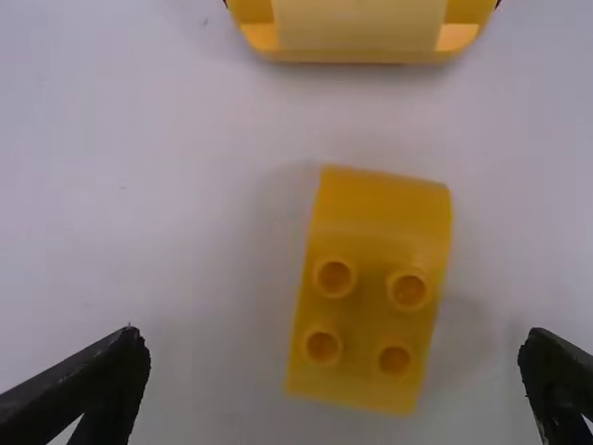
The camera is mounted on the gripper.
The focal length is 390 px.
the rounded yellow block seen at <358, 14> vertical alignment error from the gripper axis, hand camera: up 73 mm
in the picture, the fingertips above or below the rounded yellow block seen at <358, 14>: below
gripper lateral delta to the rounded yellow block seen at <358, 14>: right 5 mm
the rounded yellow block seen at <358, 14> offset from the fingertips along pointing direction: 11 mm
